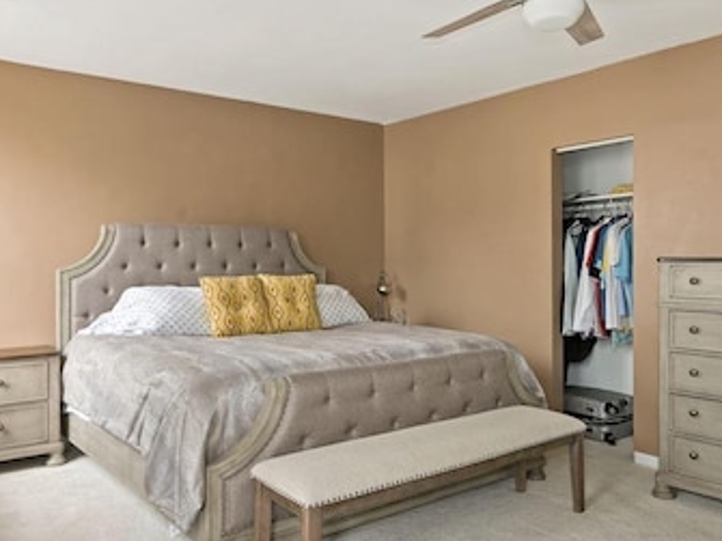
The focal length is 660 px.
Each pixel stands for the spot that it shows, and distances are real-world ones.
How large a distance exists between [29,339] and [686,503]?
400 centimetres

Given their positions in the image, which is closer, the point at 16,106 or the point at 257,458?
the point at 257,458

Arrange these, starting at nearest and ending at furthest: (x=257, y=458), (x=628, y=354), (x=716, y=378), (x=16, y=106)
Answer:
(x=257, y=458), (x=716, y=378), (x=16, y=106), (x=628, y=354)

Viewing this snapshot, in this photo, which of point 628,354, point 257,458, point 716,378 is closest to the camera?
point 257,458

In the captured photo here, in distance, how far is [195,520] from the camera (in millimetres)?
2651

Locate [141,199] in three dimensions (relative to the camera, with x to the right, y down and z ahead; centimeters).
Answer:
(-156, -51, 475)

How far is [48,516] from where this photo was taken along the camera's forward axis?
330cm

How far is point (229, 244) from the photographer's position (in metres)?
5.02

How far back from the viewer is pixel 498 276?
505cm

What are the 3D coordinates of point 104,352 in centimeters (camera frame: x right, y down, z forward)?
(-140, 44, 368)

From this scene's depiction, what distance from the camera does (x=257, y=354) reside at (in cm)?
327

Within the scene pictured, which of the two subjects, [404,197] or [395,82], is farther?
[404,197]

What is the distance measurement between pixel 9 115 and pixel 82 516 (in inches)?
99.3

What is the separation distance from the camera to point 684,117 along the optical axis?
151 inches

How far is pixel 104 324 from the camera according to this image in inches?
170

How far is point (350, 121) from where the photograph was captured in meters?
5.84

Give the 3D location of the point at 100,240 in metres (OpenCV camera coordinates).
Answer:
(-1.78, -0.21, 4.58)

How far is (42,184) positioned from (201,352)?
1.88 metres

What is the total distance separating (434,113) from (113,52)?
8.57 ft

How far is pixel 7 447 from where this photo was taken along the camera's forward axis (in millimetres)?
3923

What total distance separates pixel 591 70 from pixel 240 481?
3398 mm

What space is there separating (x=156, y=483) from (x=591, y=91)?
351 centimetres

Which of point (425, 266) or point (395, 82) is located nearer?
point (395, 82)
